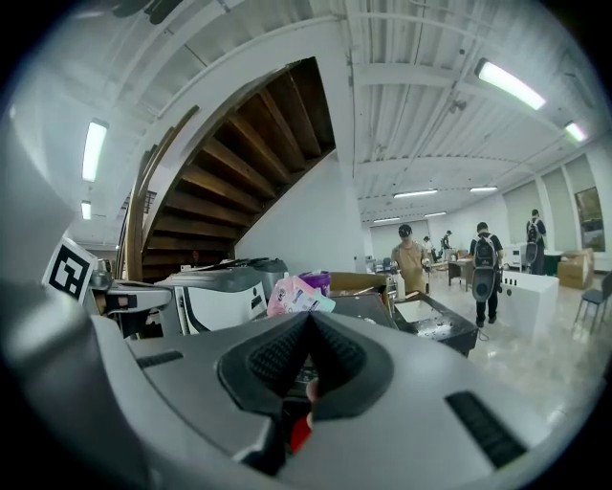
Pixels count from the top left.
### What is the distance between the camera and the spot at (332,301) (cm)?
Looks like 55.6 cm.

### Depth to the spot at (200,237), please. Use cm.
156.6 cm or so.

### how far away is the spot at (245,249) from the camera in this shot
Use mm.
It's 2010 mm away.

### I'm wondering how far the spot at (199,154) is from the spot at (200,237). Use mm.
It comes to 1122 mm.

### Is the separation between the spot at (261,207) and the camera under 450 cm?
Yes

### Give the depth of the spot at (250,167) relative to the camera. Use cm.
Depth: 129.5 cm.

